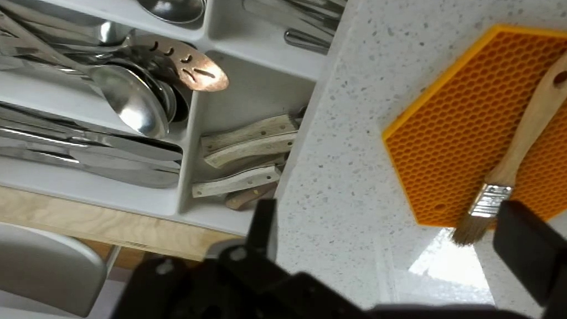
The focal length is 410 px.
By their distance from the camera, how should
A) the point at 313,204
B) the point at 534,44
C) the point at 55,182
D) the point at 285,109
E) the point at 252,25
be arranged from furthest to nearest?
the point at 55,182 > the point at 285,109 > the point at 252,25 > the point at 313,204 > the point at 534,44

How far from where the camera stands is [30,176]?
504 mm

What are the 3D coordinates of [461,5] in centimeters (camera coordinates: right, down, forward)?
(10.0, -8.6, 22.4)

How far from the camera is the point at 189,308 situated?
0.11 metres

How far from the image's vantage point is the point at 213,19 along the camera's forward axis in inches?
14.47

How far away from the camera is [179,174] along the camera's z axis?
0.47 meters

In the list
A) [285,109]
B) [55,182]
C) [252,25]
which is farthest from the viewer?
[55,182]

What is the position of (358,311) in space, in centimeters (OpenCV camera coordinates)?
(1.6, 3.2, 8.4)

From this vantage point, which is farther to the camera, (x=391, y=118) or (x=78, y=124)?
(x=78, y=124)

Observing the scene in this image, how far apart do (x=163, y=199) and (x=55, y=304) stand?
87.5 centimetres

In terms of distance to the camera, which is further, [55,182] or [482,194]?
[55,182]

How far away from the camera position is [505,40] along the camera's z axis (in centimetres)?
22.9

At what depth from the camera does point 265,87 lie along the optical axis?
1.450 ft

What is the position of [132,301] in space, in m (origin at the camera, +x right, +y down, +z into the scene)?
(-0.035, 0.033, 0.096)

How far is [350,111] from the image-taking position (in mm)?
272

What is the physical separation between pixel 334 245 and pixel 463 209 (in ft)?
0.38

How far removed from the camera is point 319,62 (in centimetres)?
40.4

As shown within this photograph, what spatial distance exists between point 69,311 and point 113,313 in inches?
50.72

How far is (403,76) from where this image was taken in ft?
0.83

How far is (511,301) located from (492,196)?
0.20 metres

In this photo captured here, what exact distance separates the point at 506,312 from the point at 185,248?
44.7 cm

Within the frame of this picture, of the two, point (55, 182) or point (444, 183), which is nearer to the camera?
point (444, 183)

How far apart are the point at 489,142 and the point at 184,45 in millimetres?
273
